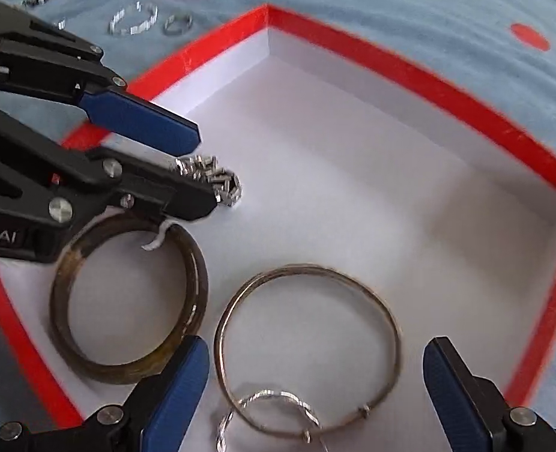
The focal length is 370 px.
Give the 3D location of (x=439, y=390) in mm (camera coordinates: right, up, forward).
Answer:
(44, -45, 87)

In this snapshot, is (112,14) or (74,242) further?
(112,14)

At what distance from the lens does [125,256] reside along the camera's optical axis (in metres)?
0.155

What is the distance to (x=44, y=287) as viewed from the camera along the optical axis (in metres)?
0.149

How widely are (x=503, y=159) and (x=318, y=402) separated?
138 mm

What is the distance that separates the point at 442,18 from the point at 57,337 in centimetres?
34.0

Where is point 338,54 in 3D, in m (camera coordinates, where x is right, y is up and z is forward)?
(0.031, 0.093, 0.183)

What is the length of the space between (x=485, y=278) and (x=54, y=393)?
0.178 metres

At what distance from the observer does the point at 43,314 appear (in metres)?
0.142

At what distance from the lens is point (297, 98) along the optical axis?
0.644 feet

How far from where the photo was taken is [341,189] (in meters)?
0.168

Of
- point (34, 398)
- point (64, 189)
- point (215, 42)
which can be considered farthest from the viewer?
point (215, 42)

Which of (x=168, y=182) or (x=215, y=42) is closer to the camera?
(x=168, y=182)

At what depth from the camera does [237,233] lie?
0.159m

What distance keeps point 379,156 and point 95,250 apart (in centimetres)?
14.3

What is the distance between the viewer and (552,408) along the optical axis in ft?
0.362

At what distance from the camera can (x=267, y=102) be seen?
0.644ft

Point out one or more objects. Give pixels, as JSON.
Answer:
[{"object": "small silver twisted ring", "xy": [268, 442]}, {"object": "dark brown bangle", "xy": [126, 298]}, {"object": "thin gold bangle", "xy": [307, 351]}]
